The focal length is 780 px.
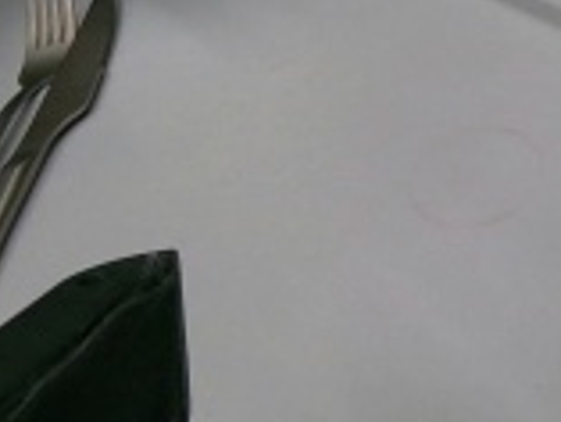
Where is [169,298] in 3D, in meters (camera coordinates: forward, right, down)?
(0.087, -0.011, 0.009)

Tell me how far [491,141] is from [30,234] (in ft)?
0.511

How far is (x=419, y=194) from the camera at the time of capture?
22.1 cm

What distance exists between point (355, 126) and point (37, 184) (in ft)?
0.389

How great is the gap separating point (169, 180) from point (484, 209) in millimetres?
112

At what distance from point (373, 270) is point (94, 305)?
0.139m

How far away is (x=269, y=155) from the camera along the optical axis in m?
0.261

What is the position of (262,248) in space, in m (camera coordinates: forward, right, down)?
(0.233, -0.004, 0.011)

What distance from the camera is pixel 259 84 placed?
29.1 cm

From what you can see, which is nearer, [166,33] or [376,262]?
[376,262]

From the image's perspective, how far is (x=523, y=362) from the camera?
0.172 meters

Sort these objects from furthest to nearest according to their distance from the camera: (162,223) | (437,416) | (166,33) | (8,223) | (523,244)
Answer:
(166,33) → (8,223) → (162,223) → (523,244) → (437,416)

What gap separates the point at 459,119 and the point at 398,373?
0.089 m

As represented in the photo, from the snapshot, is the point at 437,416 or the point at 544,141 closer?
the point at 437,416

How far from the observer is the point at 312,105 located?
0.270 metres

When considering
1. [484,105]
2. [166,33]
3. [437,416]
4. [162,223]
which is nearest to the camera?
[437,416]

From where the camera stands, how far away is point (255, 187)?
0.253 metres

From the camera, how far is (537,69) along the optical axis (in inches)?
9.34

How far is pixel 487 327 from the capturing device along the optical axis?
0.599 ft

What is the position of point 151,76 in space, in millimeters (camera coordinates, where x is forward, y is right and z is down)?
(323, -48, -52)

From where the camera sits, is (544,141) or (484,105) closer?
(544,141)

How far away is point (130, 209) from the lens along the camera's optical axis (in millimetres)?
270

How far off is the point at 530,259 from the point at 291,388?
2.68 inches
